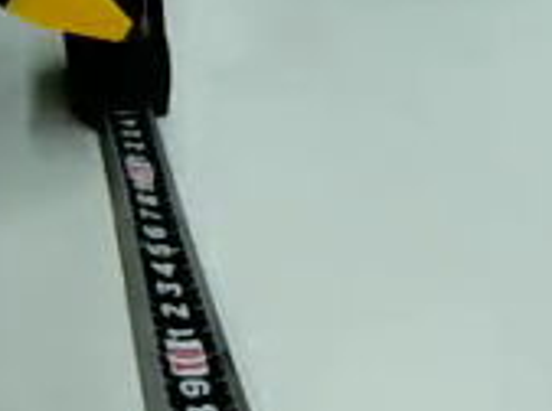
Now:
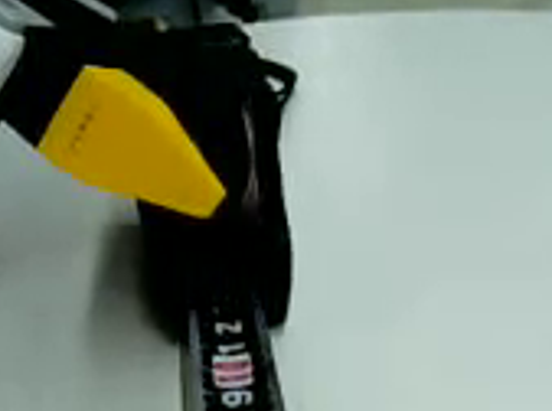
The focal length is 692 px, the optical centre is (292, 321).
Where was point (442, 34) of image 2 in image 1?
out of view
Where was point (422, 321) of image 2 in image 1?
[274, 109]
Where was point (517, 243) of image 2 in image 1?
[346, 61]
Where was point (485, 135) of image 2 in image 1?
out of view
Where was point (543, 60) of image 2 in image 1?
out of view
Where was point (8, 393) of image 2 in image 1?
out of view
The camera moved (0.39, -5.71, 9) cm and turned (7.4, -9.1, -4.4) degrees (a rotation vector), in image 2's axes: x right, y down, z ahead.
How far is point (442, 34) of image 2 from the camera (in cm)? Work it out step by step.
In image 1: out of view, so can't triangulate
Depth: about 51.4 cm
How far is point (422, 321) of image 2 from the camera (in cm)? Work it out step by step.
In image 1: (274, 109)
Lens distortion: too large to triangulate
Depth: about 23.3 cm
